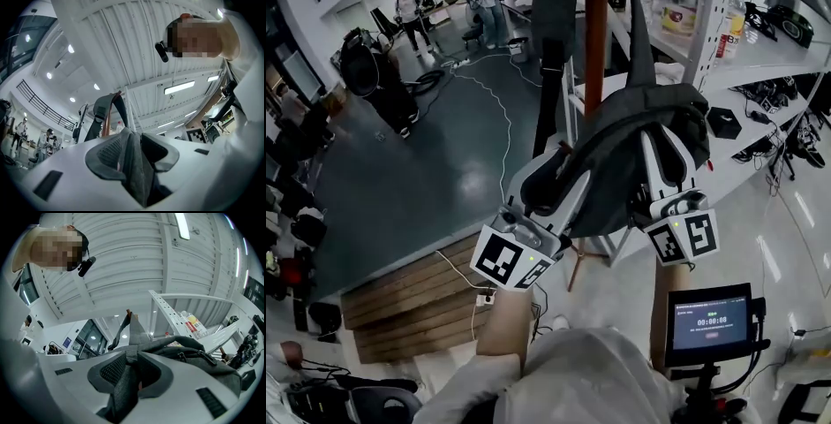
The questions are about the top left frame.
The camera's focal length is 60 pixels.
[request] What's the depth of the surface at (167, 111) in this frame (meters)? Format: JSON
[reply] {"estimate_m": 2.970}
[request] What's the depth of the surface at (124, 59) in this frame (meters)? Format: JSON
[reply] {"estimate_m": 1.158}
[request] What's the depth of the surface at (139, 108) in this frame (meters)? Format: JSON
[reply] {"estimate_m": 2.622}
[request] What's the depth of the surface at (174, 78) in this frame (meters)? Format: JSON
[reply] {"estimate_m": 1.480}
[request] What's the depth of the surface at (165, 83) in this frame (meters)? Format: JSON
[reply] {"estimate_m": 1.788}
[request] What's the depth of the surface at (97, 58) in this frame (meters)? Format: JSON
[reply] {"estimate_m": 1.007}
